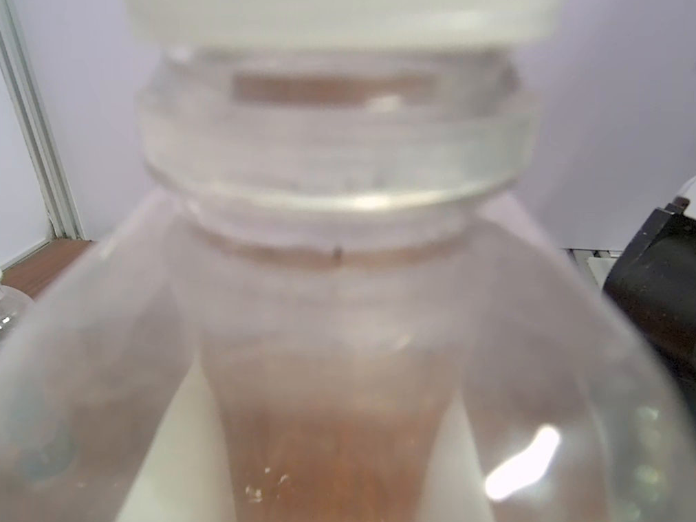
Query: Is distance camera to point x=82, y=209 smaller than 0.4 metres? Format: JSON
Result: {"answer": false}
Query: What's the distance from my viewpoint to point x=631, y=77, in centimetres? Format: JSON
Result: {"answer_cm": 53.3}
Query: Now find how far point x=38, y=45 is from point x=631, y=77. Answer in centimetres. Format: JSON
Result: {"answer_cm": 67.8}
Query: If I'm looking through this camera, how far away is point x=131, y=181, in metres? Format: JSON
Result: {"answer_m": 0.644}
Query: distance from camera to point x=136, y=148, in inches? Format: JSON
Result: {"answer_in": 24.5}
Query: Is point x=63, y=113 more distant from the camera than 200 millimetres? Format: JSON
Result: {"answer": true}
